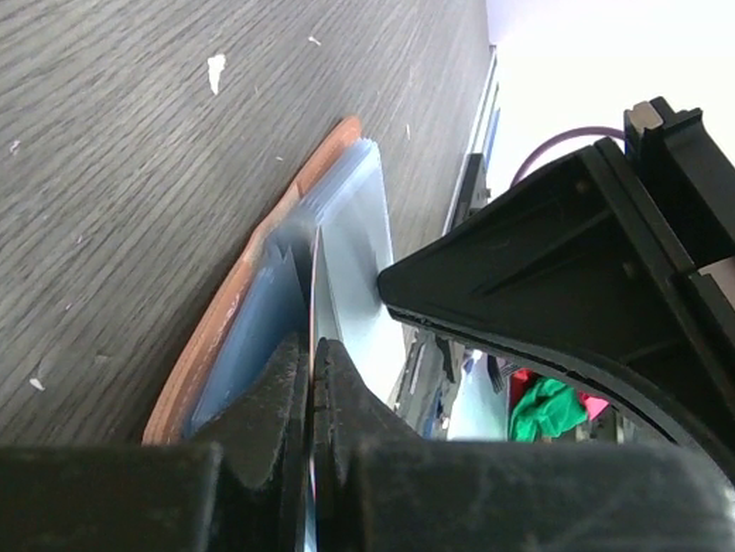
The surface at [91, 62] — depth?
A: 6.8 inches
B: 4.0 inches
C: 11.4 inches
B: 4.0 inches
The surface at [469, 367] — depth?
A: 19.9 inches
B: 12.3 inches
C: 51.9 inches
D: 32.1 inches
A: 19.9 inches
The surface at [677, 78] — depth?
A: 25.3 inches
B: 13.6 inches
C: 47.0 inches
A: 25.3 inches
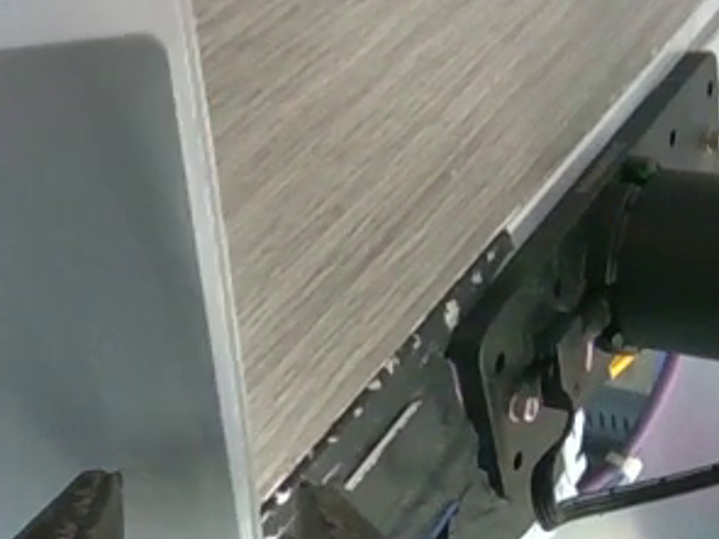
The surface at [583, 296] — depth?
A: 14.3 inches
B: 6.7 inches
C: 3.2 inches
A: 14.3 inches
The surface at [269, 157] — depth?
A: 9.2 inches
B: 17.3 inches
A: 9.2 inches
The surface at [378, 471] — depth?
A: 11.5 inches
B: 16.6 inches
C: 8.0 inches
A: 11.5 inches
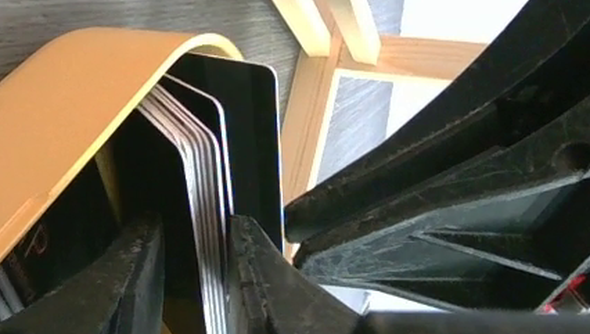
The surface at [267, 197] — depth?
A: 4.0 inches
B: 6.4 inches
B: 6.4 inches
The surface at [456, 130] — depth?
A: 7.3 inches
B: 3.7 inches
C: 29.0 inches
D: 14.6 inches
A: 7.3 inches
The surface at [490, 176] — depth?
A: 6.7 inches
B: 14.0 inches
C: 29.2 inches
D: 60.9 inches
A: 6.7 inches
